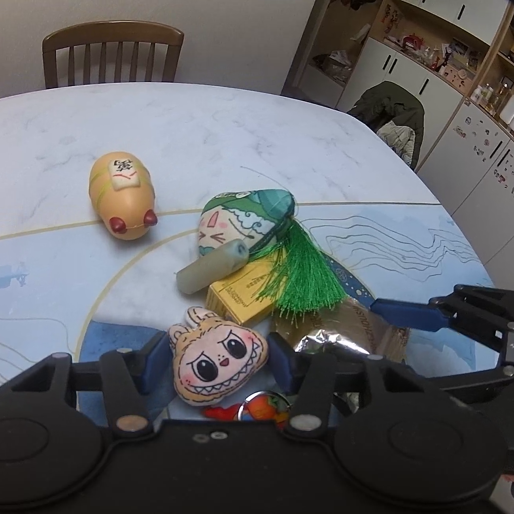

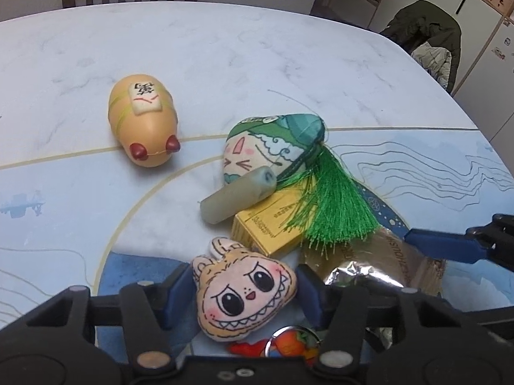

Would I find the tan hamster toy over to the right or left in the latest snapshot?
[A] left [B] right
[A]

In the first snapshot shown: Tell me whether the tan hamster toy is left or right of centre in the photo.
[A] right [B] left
[B]

